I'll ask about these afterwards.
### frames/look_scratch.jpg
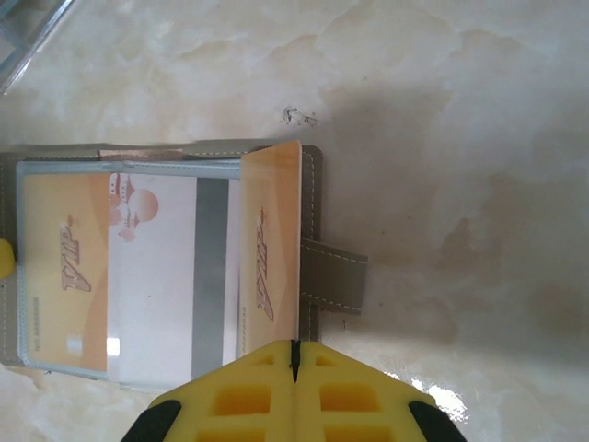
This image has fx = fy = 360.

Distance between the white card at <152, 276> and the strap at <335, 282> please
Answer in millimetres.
Straight line: 74 mm.

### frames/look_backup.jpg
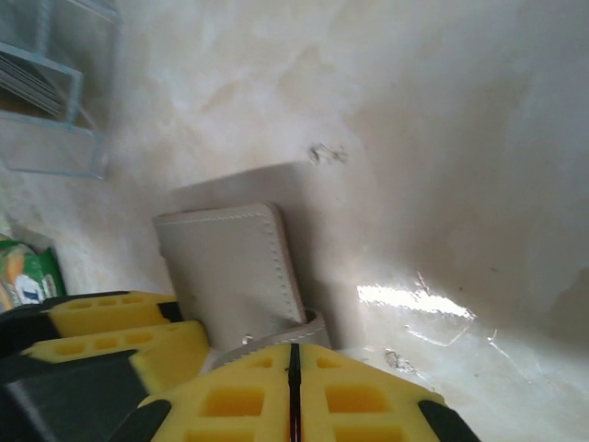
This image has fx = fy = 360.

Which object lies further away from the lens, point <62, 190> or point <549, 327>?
That would be point <62, 190>.

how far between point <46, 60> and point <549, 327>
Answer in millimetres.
Best guess: 197 mm.

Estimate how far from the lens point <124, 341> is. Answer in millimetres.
Estimated at 138 mm.

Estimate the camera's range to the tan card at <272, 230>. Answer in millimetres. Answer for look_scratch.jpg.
I'd estimate 112 mm.

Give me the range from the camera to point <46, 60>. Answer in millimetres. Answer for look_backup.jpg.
Close to 147 mm.

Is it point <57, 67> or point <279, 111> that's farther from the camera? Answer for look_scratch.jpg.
My answer is point <57, 67>.

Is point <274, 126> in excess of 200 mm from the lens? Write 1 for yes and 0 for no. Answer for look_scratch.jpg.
0

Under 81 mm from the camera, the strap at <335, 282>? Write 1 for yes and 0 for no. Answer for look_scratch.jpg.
0

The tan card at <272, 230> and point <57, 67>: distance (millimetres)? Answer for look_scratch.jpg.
My estimate is 144 mm.

